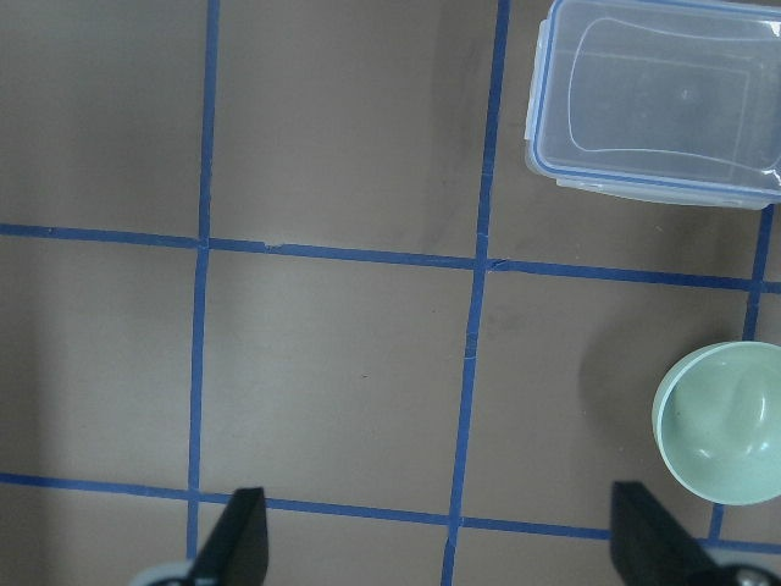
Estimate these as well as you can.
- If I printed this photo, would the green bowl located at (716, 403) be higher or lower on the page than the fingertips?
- higher
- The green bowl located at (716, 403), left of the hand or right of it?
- right
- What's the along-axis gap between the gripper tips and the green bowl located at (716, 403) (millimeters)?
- 329 mm
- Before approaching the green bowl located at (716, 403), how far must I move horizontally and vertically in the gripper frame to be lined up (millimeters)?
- right 270 mm and down 75 mm
